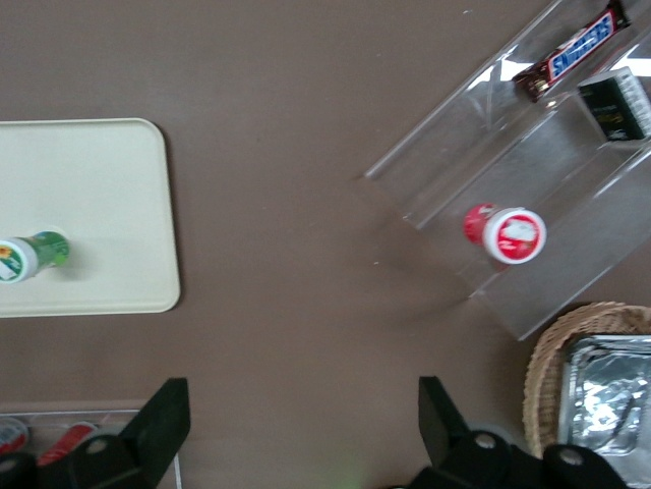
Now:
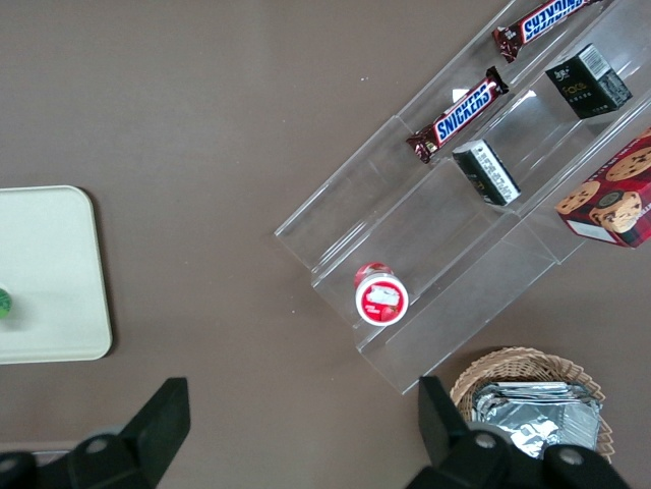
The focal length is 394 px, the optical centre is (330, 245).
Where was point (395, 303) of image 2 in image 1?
[531, 238]
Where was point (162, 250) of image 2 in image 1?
[239, 193]
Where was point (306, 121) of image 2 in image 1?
[403, 56]
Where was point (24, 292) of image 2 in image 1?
[84, 238]
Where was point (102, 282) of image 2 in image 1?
[171, 228]
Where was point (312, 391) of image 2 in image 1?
[391, 347]
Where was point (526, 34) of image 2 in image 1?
out of view
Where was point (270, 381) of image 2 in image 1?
[347, 337]
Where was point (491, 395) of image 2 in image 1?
[590, 348]
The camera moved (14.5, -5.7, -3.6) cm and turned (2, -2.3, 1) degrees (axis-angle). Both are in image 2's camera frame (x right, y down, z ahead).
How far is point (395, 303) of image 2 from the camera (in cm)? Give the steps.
Same point in image 1: (531, 238)
Lens distortion: small
Without the rotation = (531, 238) rotated by (-2, 2.3, -1) degrees = (551, 248)
Parallax in x = 551 - 395 = 156 px
Pixels from centre = 551 - 330 = 221 px
Depth = (focal length · move right - pixels from centre · move ahead) / parallax = (394 · 14.5 - 221 · (-3.6)) / 156 = (5713 - (-795.6)) / 156 = 6508.6 / 156 = 41.7 cm
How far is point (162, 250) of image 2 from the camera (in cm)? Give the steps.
Same point in image 1: (239, 193)
Lens distortion: small
Without the rotation = (239, 193) rotated by (-2, 2.3, -1) degrees = (255, 209)
Parallax in x = 255 - 162 = 93 px
Pixels from centre = 255 - 330 = -75 px
Depth = (focal length · move right - pixels from centre · move ahead) / parallax = (394 · 14.5 - (-75) · (-3.6)) / 93 = (5713 - 270) / 93 = 5443 / 93 = 58.5 cm
